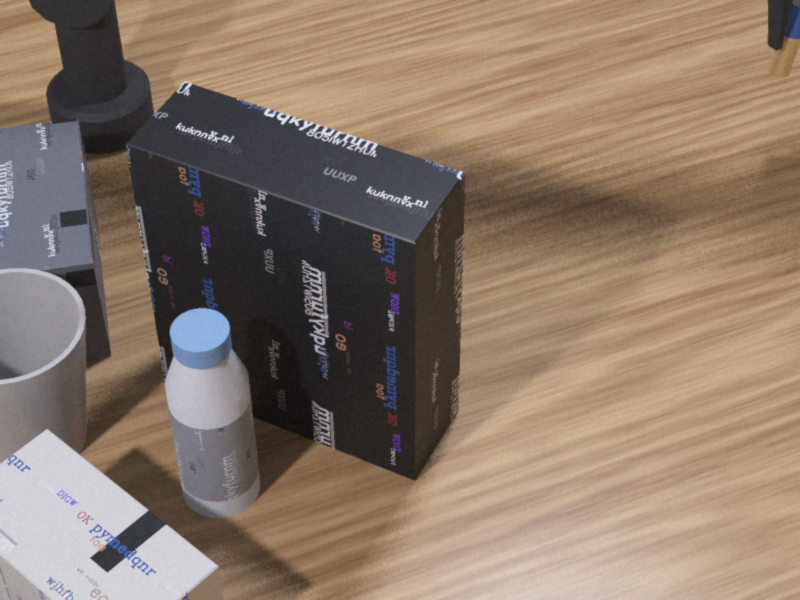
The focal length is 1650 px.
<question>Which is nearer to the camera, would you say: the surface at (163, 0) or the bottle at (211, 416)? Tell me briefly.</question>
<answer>Going with the bottle at (211, 416).</answer>
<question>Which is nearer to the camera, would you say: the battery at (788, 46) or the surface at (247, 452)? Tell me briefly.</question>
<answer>Going with the surface at (247, 452).</answer>
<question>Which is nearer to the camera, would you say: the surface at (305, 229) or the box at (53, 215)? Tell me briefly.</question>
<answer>Going with the surface at (305, 229).</answer>
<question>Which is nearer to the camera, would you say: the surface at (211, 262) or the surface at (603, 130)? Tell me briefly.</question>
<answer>Going with the surface at (211, 262).</answer>
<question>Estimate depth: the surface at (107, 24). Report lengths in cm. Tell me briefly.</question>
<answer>Approximately 106.9 centimetres.</answer>
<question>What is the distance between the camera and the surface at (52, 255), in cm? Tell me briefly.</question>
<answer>Depth: 94.2 centimetres.</answer>
